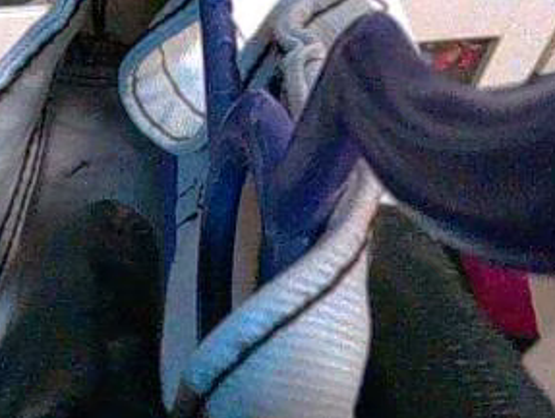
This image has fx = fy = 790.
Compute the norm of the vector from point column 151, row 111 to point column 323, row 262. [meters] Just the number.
0.064
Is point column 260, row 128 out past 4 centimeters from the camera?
Yes.
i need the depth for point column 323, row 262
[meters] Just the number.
0.062
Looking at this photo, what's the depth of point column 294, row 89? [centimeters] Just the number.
8.1
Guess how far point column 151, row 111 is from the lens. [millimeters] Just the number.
119
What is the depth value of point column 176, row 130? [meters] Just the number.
0.120
